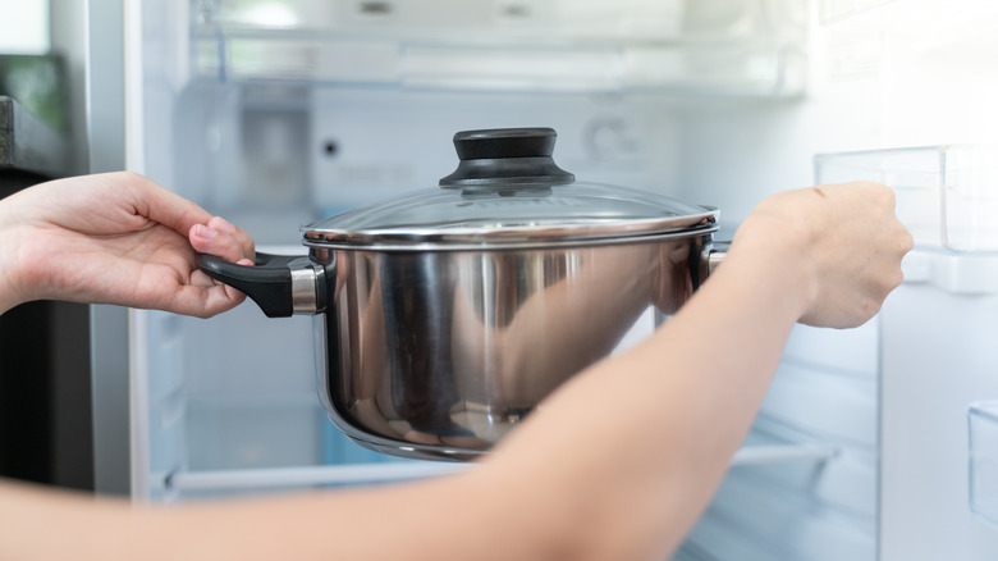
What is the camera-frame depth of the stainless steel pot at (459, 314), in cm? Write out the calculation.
Opposite edges: (366, 448), (697, 206)
Physical size across the line of sight ≈ 23.7 cm
Apparent size = √((697 - 366)² + (448 - 206)²) = 410 px
Focal length ≈ 800 px
Distance from the camera = focal length × physical size / apparent size = 800 × 23.7 / 410 = 46.2 cm
